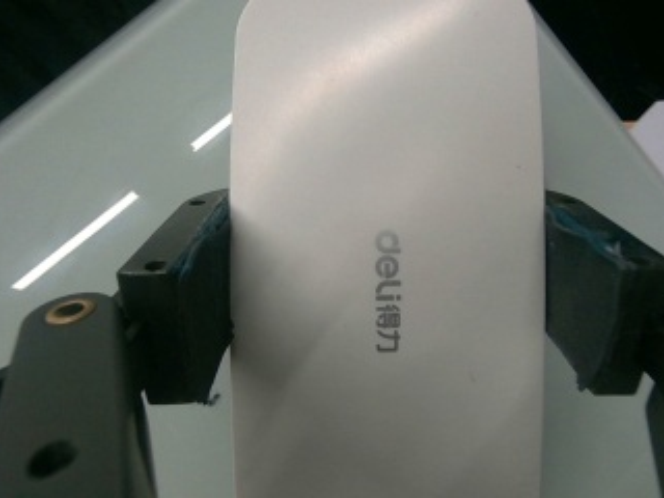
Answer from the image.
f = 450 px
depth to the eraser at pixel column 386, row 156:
9.1 cm
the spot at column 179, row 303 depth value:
7.3 cm
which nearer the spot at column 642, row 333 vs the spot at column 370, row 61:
the spot at column 642, row 333
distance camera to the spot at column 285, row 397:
9.2 cm
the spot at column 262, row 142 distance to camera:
9.5 cm
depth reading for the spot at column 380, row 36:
9.2 cm
